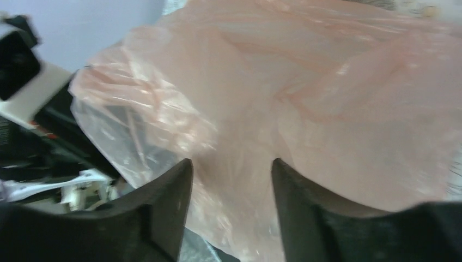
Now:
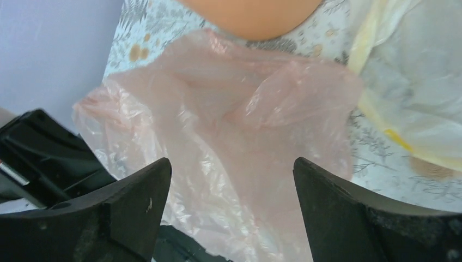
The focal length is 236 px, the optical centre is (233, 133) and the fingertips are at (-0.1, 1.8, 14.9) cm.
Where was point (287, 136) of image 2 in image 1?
[372, 137]
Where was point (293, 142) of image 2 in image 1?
[378, 146]
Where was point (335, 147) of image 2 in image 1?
[436, 157]
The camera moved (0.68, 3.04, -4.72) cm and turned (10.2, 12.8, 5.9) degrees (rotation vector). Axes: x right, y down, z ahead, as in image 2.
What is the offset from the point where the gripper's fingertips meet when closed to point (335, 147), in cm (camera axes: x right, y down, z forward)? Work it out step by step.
Same point in image 1: (436, 157)
Lens distortion: small
Corrected for the turn = (436, 157) rotated by (-10.2, -12.8, -5.9) degrees = (365, 178)
Shift in y = 178 - 147 = 31 px
Pixels from centre = 178 - 133 = 45 px
Depth = (focal length * move down - pixels from centre * move ahead) / shift = (236 * 3.04 - 45 * (-4.72)) / 31 = (717.44 - (-212.4)) / 31 = 929.84 / 31 = 30.0 cm
Right of the camera ~ 13.1 cm
Down from the camera ~ 1.7 cm
From the fingertips = (right, down, depth) - fingertips = (13.1, 1.7, 30.0) - (-0.1, 1.8, 14.9) = (13.2, -0.1, 15.1) cm
Between the fingers? no
